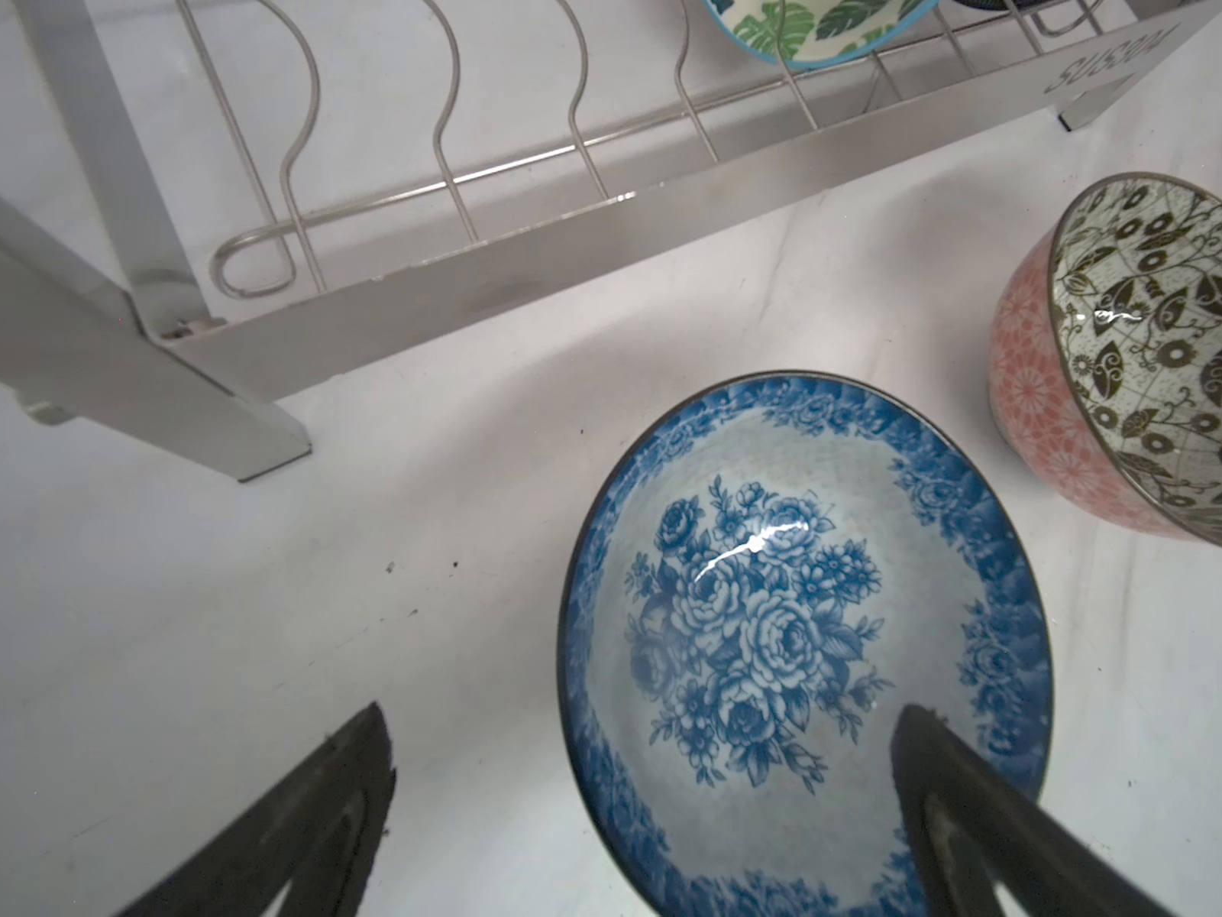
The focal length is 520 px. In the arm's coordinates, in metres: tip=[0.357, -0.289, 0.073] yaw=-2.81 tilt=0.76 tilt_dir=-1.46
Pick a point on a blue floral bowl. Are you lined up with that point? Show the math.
Blue floral bowl: at (798, 635)
Where the gripper would land if it went straight down: (617, 715)
Offset right in the picture ≈ 0.062 m
Offset up in the picture ≈ 0.014 m
Picture right, in the arm's axes = (cos(yaw), sin(yaw)) = (cos(-2.81), sin(-2.81)) = (-0.946, -0.326)
Picture up, in the arm's axes = (-sin(yaw), cos(yaw)) = (0.326, -0.946)
Move = offset right × picture right + offset up × picture up = 0.062 × (-0.946, -0.326) + 0.014 × (0.326, -0.946) = (-0.054, -0.033) m
Target = tip + move = (0.357, -0.289) + (-0.054, -0.033) = (0.303, -0.322) m
Length of the move = √((-0.054)² + (-0.033)²) = 0.063 m
Lined up (within 0.02 m)? 0.063 ≥ 0.02, so no
